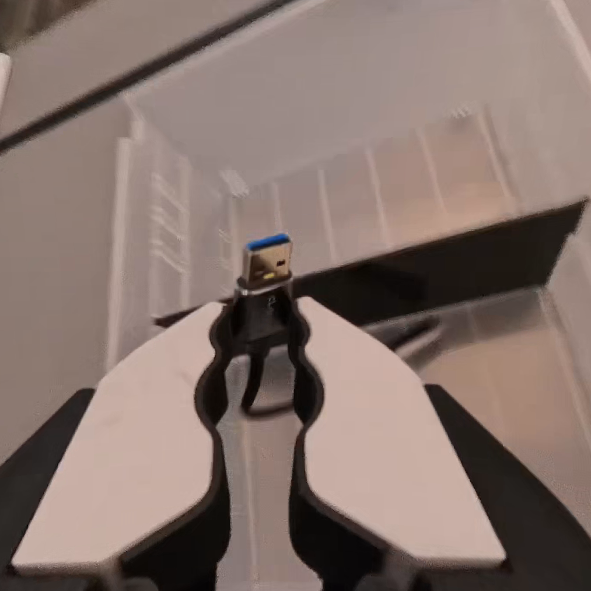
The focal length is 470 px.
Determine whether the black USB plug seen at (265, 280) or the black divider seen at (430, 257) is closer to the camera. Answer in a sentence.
Between the black divider seen at (430, 257) and the black USB plug seen at (265, 280), the nearer to the camera turns out to be the black USB plug.
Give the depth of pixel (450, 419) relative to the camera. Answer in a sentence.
The distance from the camera to pixel (450, 419) is 3.4 inches.
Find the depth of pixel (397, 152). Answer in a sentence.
Pixel (397, 152) has a depth from the camera of 12.6 inches.
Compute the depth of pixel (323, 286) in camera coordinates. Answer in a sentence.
From the look of it, pixel (323, 286) is 9.0 inches from the camera.
